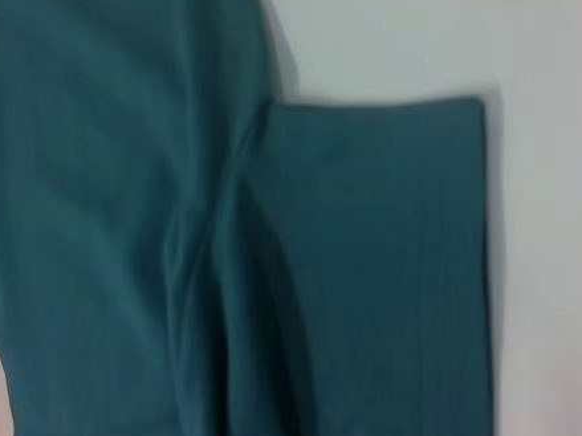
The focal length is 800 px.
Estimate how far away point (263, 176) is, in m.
0.289
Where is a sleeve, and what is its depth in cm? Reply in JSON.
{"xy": [336, 361], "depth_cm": 25.8}
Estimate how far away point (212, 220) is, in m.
0.290
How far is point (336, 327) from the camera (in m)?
0.261
